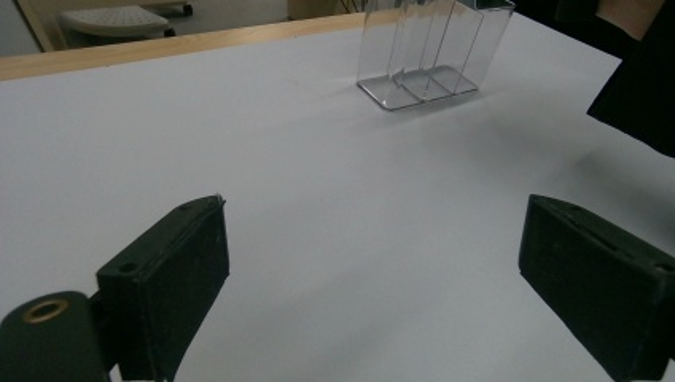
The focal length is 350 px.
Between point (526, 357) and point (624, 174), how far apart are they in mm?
212

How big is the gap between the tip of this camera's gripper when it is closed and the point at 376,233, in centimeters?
11.0

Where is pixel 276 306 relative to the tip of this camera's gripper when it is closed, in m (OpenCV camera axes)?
(-0.042, 0.053, 0.067)

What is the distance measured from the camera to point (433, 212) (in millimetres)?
238

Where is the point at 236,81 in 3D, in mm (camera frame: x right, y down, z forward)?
(-98, -105, 332)

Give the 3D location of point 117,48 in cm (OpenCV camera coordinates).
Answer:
(-25.4, -16.4, 39.4)

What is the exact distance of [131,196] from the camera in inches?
8.75

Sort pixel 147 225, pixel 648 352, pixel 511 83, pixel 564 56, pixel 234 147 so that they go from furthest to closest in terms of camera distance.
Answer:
pixel 564 56 → pixel 511 83 → pixel 234 147 → pixel 147 225 → pixel 648 352

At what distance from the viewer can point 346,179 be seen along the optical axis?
25.3 centimetres

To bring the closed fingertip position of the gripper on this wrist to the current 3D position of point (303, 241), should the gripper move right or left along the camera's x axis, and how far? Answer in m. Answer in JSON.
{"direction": "left", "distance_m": 0.031}

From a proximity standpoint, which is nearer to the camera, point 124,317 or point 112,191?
point 124,317

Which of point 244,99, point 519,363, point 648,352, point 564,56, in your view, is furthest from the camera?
point 564,56

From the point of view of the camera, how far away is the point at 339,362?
0.164 meters

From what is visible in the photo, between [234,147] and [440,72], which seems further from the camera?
[440,72]

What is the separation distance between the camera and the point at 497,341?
0.586 feet

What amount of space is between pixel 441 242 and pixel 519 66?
318mm

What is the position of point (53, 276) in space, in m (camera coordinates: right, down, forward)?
(-0.149, 0.045, 0.180)

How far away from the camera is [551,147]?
1.006 ft

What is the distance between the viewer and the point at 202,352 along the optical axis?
0.528 ft

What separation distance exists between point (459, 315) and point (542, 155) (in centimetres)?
18.5

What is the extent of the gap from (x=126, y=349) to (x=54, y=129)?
0.273 m

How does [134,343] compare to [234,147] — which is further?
[234,147]

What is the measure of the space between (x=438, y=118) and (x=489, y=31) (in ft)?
0.297

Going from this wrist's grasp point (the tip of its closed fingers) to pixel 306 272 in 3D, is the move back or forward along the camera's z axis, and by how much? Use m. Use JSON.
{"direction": "forward", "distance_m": 0.083}

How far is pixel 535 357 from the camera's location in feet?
0.572

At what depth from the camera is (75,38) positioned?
1531 millimetres

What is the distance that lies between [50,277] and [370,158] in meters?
0.211
